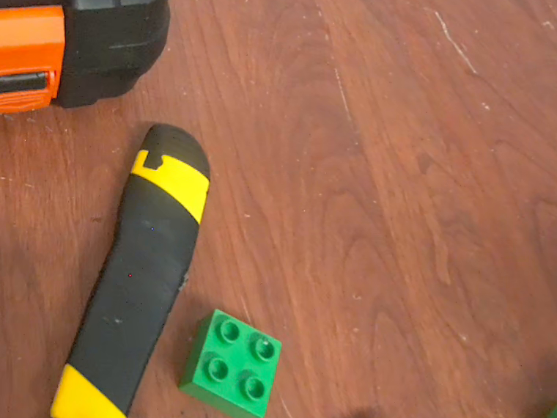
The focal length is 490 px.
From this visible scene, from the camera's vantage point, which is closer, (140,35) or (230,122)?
(140,35)

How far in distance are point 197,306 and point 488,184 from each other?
20.1 centimetres

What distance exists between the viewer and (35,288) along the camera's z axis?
0.641ft

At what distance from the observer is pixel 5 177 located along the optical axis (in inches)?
8.18

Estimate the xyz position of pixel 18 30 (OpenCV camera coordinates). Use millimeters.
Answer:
(-100, -67, 174)

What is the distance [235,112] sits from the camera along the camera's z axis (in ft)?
0.937

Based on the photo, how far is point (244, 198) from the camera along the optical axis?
265 millimetres

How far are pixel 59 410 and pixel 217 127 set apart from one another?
6.35 inches

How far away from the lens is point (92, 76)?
0.703 ft

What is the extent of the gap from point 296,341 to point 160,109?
5.12 inches

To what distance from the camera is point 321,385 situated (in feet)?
0.795

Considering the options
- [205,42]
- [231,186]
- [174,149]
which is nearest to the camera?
[174,149]

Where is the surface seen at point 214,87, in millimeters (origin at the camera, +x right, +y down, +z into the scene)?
(-37, -65, 287)

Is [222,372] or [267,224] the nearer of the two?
[222,372]

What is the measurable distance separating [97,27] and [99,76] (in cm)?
2.9

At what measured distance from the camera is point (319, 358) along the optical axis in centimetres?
24.7

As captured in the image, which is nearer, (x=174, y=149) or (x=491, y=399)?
(x=174, y=149)

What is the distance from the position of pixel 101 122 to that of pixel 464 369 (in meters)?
0.213

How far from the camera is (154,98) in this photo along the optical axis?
265 millimetres

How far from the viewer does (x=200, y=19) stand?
0.304m

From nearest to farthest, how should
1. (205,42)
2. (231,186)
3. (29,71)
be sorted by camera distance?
(29,71), (231,186), (205,42)

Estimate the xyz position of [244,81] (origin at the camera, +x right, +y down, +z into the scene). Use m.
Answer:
(-0.021, -0.070, 0.298)
